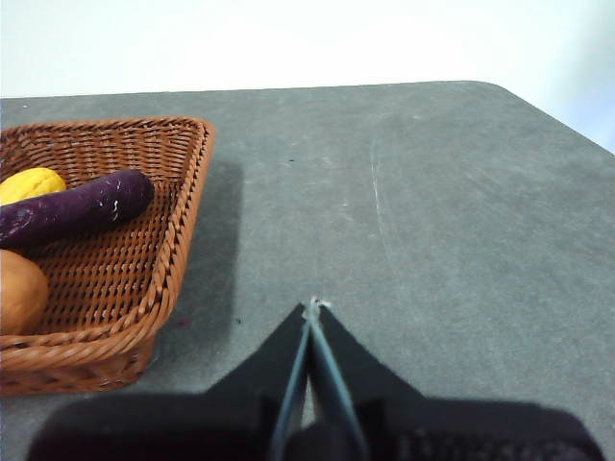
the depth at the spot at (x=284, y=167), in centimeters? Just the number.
47.9

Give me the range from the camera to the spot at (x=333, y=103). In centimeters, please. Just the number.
67.1

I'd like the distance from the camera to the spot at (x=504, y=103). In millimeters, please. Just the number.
665

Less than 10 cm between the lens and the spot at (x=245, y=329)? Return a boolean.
False

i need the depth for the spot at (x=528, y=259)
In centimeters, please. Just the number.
33.8

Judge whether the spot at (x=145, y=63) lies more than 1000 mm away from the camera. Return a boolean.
False

